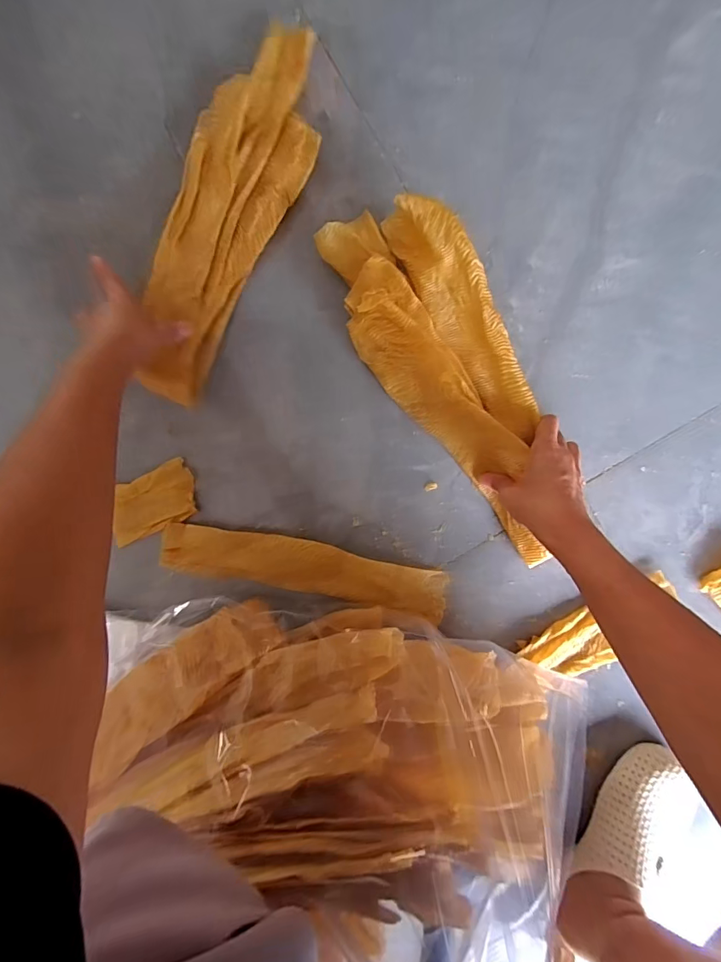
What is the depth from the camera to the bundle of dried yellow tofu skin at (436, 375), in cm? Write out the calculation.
Opposite edges: (396, 200), (539, 565)
Physical span across the line of sight ≈ 39.2 cm
Span in the image = √((539 − 396)² + (565 − 200)²) = 392 px
Focal length ≈ 430 px
Distance from the camera = focal length × physical span ÷ span in the image = 430 × 39.2 ÷ 392 = 43.0 cm
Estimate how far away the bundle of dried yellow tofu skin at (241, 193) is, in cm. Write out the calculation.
Opposite edges: (312, 30), (140, 377)
Physical span across the line of sight ≈ 38.0 cm
Span in the image = √((312 − 140)² + (377 − 30)²) = 387 px
Distance from the camera = focal length × physical span ÷ span in the image = 430 × 38.0 ÷ 387 = 42.2 cm
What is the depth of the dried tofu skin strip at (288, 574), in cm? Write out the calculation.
Opposite edges: (161, 538), (446, 599)
Physical span across the line of sight ≈ 32.7 cm
Span in the image = √((446 − 161)² + (599 − 538)²) = 291 px
Distance from the camera = focal length × physical span ÷ span in the image = 430 × 32.7 ÷ 291 = 48.3 cm
